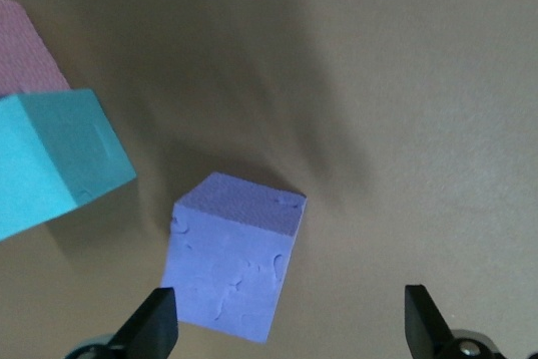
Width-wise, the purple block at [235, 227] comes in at 5.8 cm.
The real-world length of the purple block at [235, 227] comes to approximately 8.1 cm.
